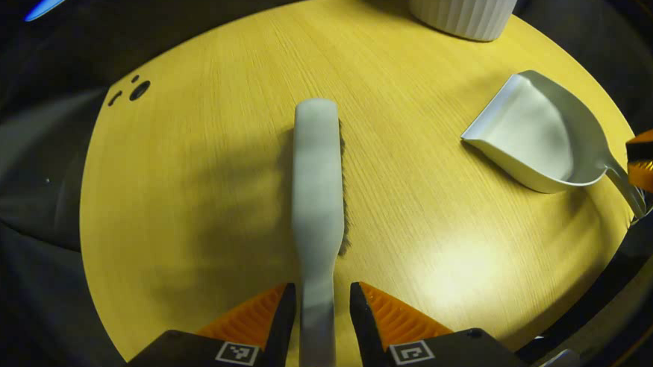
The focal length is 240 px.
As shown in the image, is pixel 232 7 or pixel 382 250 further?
pixel 232 7

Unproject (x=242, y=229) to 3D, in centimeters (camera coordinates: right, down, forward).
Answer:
(-6.9, 4.3, 18.4)

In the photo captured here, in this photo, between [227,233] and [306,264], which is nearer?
[306,264]

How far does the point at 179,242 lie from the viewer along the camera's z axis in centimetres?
18.4

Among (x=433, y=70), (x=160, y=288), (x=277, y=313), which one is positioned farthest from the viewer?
(x=433, y=70)

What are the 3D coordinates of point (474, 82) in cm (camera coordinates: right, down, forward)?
(17.9, -13.6, 22.2)

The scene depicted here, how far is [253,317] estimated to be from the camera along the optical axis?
8.9 cm

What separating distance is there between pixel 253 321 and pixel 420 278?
12.7 cm

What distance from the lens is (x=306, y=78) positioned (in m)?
0.233

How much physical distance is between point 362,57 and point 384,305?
27.9 centimetres

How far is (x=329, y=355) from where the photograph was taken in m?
0.100

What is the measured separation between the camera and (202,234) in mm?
185

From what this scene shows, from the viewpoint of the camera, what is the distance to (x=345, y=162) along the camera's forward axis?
7.78 inches

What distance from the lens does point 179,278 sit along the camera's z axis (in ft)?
0.565

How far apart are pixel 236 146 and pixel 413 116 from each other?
172mm

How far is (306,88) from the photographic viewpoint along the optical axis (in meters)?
0.228

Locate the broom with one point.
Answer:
(317, 182)

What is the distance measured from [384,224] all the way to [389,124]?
0.102 m
